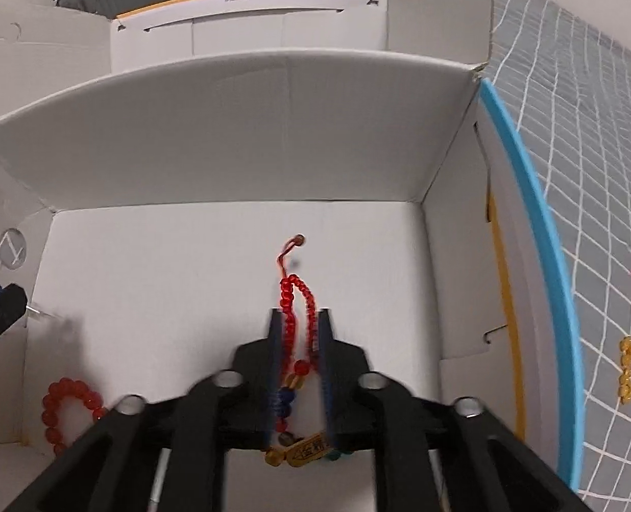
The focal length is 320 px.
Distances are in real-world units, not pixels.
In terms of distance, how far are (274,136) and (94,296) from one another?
0.574ft

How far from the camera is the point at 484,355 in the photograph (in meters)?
0.127

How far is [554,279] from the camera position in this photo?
0.082 meters

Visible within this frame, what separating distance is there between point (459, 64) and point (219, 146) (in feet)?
0.448

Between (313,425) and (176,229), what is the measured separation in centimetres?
16.2

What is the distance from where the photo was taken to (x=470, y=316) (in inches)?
5.72

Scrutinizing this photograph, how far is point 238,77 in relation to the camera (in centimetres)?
12.4

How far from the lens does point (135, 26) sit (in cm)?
25.9

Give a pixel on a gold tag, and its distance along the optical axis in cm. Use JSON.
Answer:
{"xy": [308, 452], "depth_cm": 9.8}

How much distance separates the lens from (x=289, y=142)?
167 millimetres

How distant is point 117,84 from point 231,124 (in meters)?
0.067

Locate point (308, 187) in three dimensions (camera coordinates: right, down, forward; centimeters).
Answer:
(-0.5, -4.6, 20.8)

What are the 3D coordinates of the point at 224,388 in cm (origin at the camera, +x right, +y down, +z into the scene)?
(-2.3, 3.4, 7.3)

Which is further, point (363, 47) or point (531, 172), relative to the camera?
point (363, 47)

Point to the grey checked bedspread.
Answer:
[599, 165]

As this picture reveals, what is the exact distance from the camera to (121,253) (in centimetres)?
20.5

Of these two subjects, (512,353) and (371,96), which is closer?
(512,353)

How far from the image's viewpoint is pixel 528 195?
0.095 meters

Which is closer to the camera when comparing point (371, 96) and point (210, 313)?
point (371, 96)

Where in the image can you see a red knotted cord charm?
(288,298)
